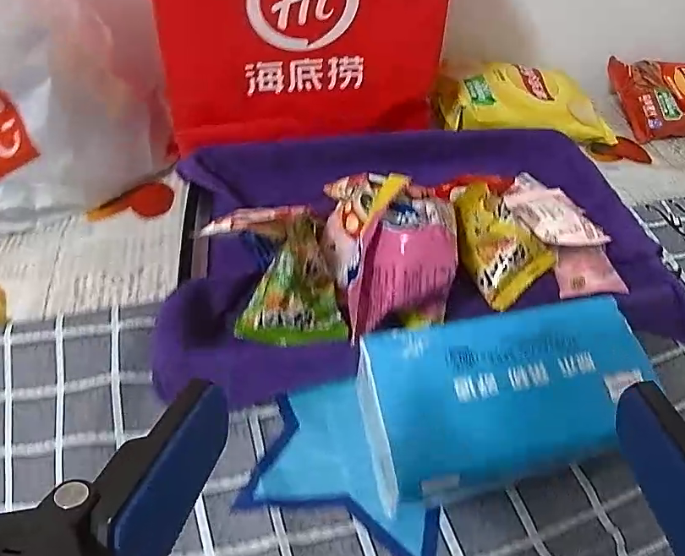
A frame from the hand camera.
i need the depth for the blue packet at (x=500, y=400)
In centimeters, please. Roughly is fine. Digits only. 24
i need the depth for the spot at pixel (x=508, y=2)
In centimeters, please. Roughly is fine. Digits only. 50
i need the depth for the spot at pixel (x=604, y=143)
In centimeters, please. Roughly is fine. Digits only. 49
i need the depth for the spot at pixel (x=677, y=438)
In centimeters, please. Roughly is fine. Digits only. 8
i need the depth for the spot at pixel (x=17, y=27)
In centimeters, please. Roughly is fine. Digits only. 27
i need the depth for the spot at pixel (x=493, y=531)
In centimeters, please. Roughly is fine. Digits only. 25
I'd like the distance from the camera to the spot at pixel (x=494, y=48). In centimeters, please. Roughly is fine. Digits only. 54
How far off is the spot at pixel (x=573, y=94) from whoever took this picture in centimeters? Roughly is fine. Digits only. 49
